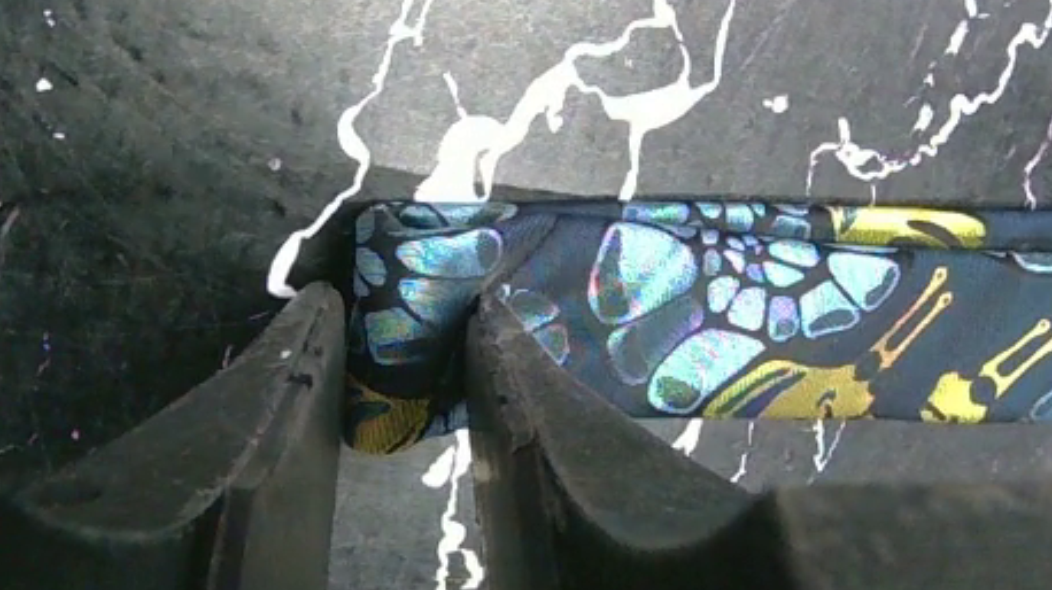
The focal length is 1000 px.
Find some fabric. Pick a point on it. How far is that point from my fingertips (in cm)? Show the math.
Where the fingertips would meet: at (400, 314), depth ≈ 14.9 cm
Fabric: at (747, 311), depth ≈ 16.1 cm
Forward = object depth - fingertip depth = 16.1 - 14.9 = 1.2 cm
Right of the fingertips ≈ 5.6 cm
Down from the fingertips ≈ 0.1 cm
Straight-line distance = sqrt(forward^2 + right^2 + down^2) = sqrt(1.2^2 + 5.6^2 + 0.1^2) = 5.7 cm
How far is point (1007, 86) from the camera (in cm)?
18.1
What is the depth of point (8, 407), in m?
0.14
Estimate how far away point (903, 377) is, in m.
0.17
